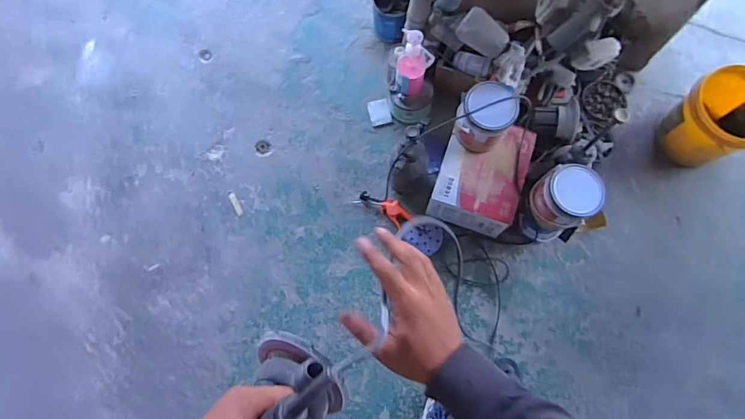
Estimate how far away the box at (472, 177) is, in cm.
141.9
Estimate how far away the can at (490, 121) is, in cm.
131.4
